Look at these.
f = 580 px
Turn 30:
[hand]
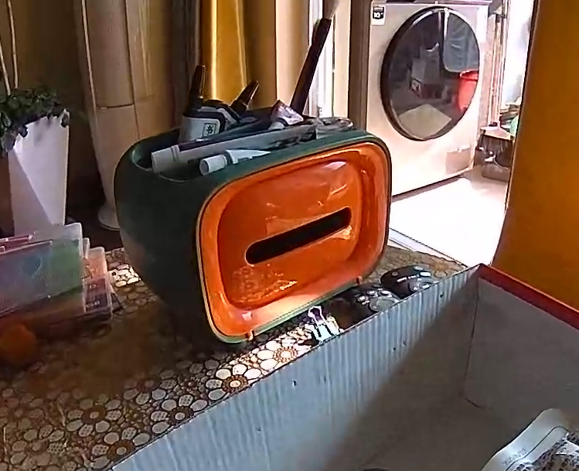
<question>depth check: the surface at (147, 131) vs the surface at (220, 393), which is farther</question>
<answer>the surface at (147, 131)</answer>
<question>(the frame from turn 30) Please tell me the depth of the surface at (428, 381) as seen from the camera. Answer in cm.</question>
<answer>approximately 34.3 centimeters</answer>
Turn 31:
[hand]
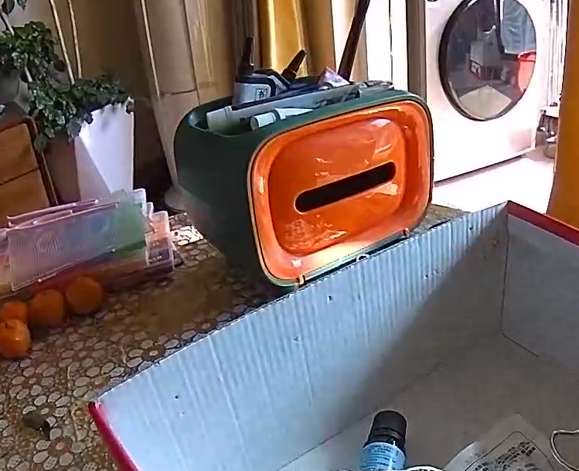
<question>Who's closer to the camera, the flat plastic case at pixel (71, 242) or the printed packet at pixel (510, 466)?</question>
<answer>the printed packet</answer>
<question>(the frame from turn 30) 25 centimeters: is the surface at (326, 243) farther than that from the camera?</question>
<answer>yes</answer>
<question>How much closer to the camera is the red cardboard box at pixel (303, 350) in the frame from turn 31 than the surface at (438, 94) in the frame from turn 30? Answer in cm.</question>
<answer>166.3 centimeters</answer>
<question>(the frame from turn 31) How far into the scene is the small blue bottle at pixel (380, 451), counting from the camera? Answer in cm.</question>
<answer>approximately 28.9 centimeters</answer>
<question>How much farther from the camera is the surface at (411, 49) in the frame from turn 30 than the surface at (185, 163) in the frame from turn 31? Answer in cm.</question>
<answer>129.9 centimeters</answer>
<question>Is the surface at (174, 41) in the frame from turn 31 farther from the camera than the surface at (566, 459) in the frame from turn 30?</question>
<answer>yes</answer>
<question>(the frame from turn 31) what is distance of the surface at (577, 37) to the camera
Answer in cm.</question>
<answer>approximately 59.9 centimeters</answer>
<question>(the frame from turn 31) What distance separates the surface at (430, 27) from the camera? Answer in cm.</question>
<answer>approximately 168.2 centimeters</answer>
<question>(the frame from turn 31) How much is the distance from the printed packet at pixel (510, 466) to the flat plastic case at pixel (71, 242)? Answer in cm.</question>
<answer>approximately 44.4 centimeters</answer>
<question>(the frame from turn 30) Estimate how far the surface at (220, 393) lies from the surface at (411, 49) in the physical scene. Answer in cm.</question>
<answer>approximately 163.1 centimeters</answer>
